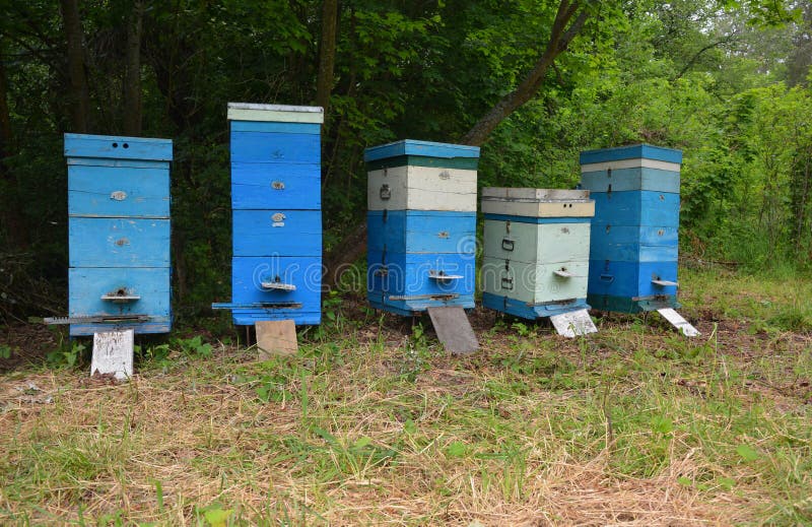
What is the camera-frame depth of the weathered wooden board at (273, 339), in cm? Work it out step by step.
Edges: (255, 339), (297, 339)
True size across the view ≈ 28.1 cm
Size in pixels = 297 - 255 = 42 px
Focal length ≈ 630 px
Distance = focal length · true size / size in pixels = 630 · 28.1 / 42 = 421.5 cm
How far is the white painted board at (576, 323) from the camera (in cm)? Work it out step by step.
Edges: (554, 328), (592, 319)
True size across the view ≈ 32.0 cm
Size in pixels = √((592 - 554)² + (328 - 319)²) = 39 px
Distance = focal length · true size / size in pixels = 630 · 32.0 / 39 = 516.9 cm
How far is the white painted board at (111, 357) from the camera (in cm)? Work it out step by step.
Edges: (119, 329), (118, 380)
True size across the view ≈ 31.8 cm
Size in pixels = √((119 - 118)² + (380 - 329)²) = 51 px
Distance = focal length · true size / size in pixels = 630 · 31.8 / 51 = 392.8 cm
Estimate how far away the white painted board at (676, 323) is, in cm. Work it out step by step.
Edges: (662, 308), (695, 337)
True size across the view ≈ 37.0 cm
Size in pixels = √((695 - 662)² + (337 - 308)²) = 44 px
Distance = focal length · true size / size in pixels = 630 · 37.0 / 44 = 529.8 cm
